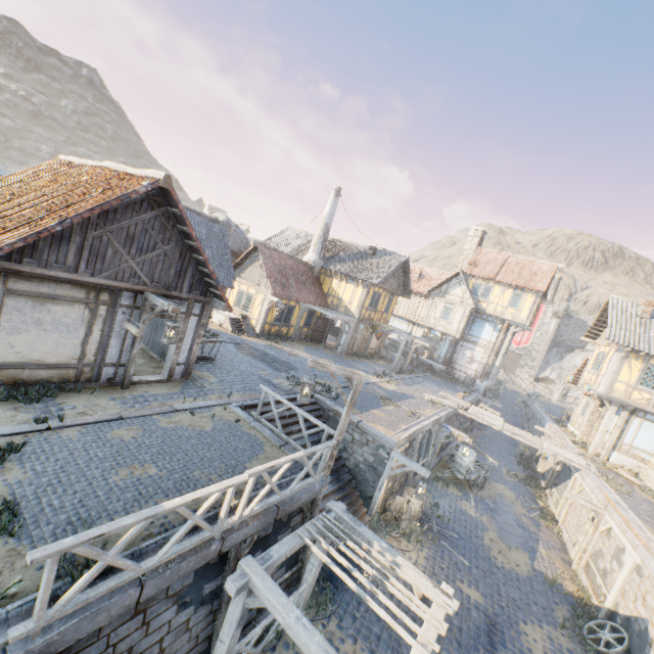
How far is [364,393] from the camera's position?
17.3 m

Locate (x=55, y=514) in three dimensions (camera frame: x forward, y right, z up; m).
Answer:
(5.22, -4.33, -2.99)

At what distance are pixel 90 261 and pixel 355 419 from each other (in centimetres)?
1029

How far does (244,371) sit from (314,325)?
11657mm

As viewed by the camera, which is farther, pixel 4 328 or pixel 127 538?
pixel 4 328

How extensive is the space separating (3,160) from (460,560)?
71298 millimetres

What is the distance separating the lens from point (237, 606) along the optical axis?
224 inches

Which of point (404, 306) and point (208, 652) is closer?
point (208, 652)

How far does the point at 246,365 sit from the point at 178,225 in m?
7.76

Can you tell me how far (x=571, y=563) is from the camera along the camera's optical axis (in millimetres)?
14523

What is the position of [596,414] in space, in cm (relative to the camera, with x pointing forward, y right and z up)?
(2384, 1963, -637)

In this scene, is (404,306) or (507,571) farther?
(404,306)

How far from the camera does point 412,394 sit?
2044 centimetres

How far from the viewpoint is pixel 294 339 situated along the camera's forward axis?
24266mm

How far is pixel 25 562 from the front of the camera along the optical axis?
442 cm

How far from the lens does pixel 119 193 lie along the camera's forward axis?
746cm

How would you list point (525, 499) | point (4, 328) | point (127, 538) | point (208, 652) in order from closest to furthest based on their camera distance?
1. point (127, 538)
2. point (208, 652)
3. point (4, 328)
4. point (525, 499)

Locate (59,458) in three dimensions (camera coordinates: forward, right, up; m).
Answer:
(6.33, -5.17, -2.54)

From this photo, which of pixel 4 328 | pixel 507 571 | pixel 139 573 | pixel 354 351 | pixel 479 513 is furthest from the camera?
pixel 354 351

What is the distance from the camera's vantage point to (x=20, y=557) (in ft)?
14.6

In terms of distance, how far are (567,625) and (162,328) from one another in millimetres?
17149

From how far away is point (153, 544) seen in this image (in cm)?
521

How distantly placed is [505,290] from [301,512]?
90.7 ft
